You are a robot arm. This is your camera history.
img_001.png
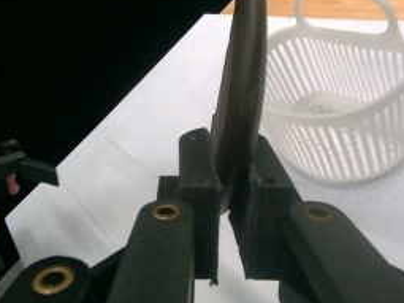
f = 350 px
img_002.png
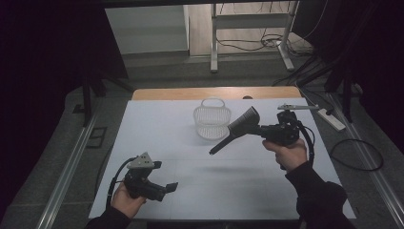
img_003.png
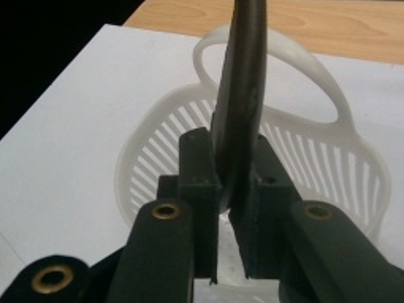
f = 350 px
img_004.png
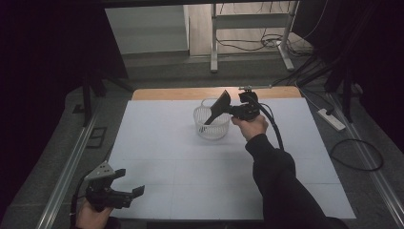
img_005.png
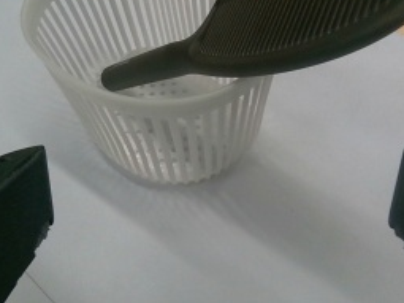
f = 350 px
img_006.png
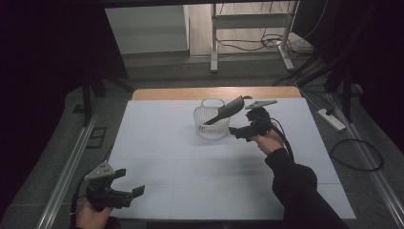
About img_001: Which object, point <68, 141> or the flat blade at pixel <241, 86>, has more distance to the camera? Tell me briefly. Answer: I'd go with point <68, 141>.
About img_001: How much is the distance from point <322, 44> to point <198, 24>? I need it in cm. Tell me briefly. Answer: 36.9 cm or so.
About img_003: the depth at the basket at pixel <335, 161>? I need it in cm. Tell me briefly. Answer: 17.4 cm.
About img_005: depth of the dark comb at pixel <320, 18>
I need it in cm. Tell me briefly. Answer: It's about 11.2 cm away.
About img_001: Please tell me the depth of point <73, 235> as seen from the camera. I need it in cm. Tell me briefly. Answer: Somewhere near 43.9 cm.
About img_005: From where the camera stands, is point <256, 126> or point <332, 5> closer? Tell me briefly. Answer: point <332, 5>
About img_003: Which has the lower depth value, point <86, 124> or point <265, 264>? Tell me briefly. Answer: Point <265, 264> is closer to the camera.
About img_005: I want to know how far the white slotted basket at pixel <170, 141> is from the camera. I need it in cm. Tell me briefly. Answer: It's roughly 17.2 cm from the lens.
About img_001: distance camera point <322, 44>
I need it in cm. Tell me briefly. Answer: Approximately 30.9 cm.
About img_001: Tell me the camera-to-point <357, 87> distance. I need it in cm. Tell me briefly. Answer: Looks like 32.2 cm.
